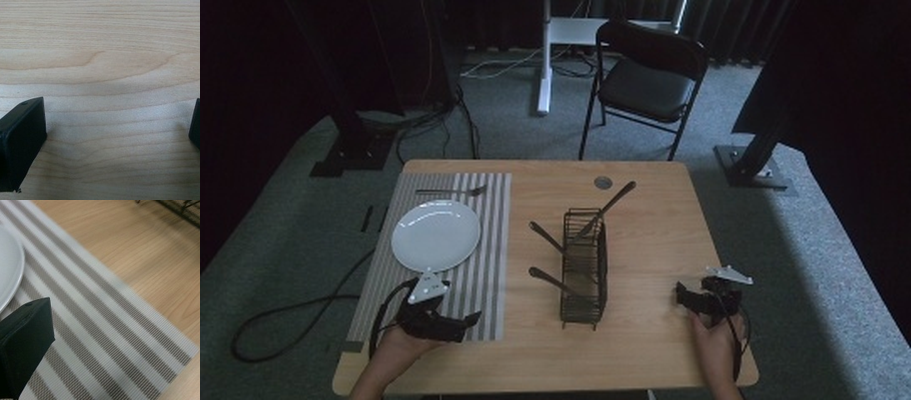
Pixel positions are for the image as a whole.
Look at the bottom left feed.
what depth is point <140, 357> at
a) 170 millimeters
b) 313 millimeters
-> a) 170 millimeters
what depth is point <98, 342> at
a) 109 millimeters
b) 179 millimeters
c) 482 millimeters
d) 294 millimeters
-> b) 179 millimeters
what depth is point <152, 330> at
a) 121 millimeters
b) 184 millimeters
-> b) 184 millimeters
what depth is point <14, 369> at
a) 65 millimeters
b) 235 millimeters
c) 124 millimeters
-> a) 65 millimeters
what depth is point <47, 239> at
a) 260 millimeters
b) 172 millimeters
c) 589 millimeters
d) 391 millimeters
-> a) 260 millimeters
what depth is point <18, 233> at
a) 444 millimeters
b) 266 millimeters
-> b) 266 millimeters
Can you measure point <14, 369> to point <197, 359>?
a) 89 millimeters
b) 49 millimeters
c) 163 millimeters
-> c) 163 millimeters
